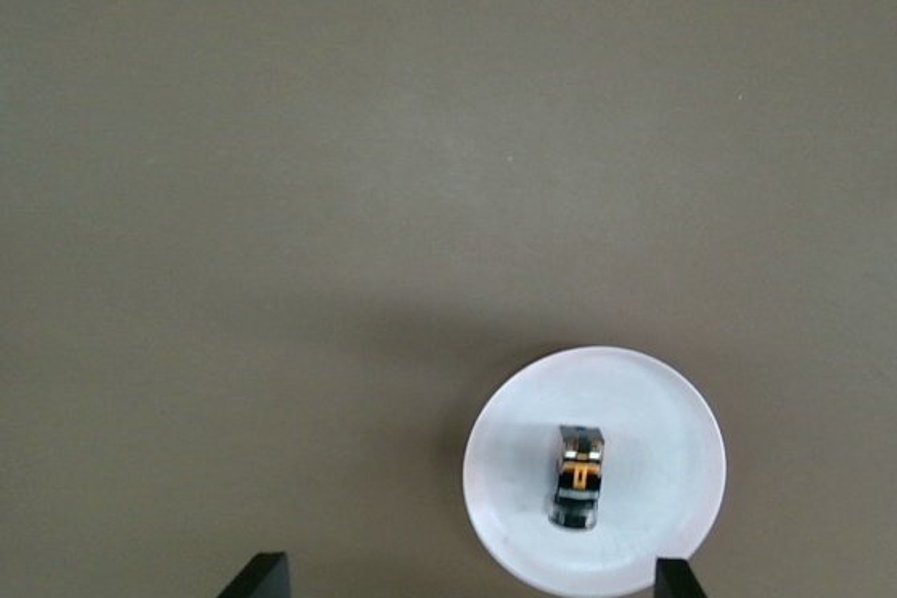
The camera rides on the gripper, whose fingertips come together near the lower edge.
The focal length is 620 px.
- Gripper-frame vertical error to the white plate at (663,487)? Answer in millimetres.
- For the arm to point straight at the white plate at (663,487), its up/down shift in the gripper's own frame is 77 millimetres down.
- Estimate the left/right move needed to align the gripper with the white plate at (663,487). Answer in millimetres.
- For the white plate at (663,487): 119 millimetres to the right.
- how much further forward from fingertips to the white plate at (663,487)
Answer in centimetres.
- Looks like 28 centimetres.
